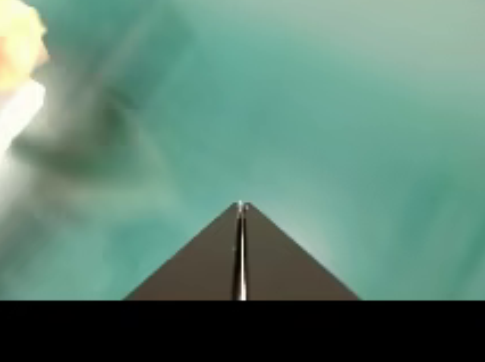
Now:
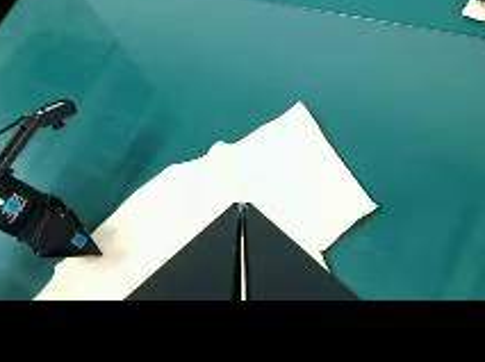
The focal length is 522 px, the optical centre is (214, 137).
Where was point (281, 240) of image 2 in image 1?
on the gripper
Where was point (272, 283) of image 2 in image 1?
on the gripper
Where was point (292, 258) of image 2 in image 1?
on the gripper
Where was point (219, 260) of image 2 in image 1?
on the gripper
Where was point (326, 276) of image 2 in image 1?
on the gripper
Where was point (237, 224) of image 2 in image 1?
on the gripper
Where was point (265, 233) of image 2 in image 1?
on the gripper
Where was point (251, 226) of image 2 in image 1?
on the gripper
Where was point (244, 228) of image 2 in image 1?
on the gripper
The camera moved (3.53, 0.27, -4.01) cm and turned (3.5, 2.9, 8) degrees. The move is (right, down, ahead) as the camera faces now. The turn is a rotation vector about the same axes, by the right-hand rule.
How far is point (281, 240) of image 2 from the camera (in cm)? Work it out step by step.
Match in image 1: it moves with the camera, so can't triangulate
Depth ≈ 13.4 cm
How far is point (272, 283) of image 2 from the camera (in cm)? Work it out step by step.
Match in image 1: it moves with the camera, so can't triangulate
Depth ≈ 11.0 cm
